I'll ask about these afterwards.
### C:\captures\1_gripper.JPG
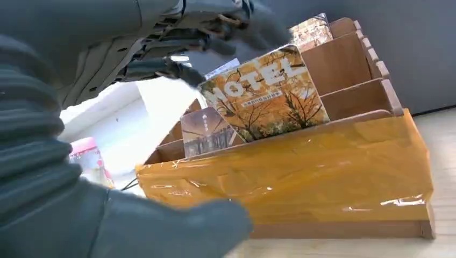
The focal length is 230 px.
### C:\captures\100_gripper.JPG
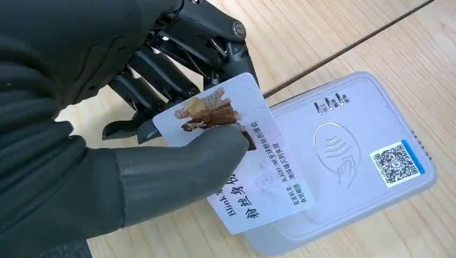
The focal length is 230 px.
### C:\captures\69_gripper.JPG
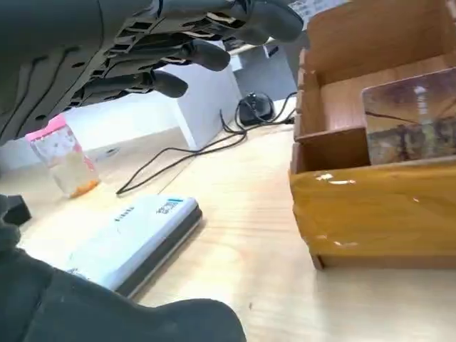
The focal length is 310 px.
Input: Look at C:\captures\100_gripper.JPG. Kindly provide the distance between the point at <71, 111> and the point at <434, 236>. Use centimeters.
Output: 27
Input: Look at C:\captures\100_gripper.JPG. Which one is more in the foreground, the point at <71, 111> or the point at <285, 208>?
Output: point at <285, 208>
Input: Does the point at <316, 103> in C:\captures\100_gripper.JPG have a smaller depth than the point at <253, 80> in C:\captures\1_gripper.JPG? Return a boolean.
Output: false
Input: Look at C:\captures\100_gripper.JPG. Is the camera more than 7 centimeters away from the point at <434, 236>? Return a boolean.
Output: true
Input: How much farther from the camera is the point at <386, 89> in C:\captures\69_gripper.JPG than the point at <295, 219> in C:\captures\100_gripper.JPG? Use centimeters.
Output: 3
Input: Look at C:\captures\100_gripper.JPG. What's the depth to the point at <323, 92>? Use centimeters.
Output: 14
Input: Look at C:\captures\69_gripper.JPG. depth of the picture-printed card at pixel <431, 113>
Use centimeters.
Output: 15
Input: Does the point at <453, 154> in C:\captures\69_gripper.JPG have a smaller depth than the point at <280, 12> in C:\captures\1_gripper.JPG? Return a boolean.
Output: true
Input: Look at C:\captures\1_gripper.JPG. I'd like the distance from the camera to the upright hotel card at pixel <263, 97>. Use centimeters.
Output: 12
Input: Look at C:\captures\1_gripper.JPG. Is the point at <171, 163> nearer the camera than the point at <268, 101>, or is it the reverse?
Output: point at <268, 101>
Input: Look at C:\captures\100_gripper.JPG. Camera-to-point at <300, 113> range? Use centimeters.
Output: 14
